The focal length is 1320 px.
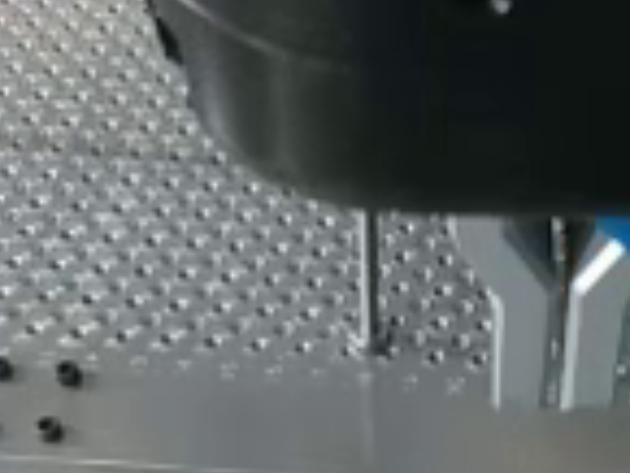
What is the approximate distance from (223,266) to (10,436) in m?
0.126

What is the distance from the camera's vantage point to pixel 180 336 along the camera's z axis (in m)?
0.599

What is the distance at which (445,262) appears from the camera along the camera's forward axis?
62.5 centimetres

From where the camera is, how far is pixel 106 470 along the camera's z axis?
54.9 centimetres

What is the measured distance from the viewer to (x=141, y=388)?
1.899 feet

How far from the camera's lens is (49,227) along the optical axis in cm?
65.1

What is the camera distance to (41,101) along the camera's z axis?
0.718m

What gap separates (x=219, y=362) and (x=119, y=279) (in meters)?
0.071

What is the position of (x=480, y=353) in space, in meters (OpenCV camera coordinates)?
(0.073, 0.052, 0.583)

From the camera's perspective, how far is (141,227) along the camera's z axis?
648 millimetres

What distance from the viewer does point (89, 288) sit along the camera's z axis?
0.622m

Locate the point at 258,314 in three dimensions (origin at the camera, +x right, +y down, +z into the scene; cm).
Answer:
(-2.6, 3.6, 60.6)

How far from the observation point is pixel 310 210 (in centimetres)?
65.4

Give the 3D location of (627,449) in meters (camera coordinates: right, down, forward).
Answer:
(0.131, 0.089, 0.542)
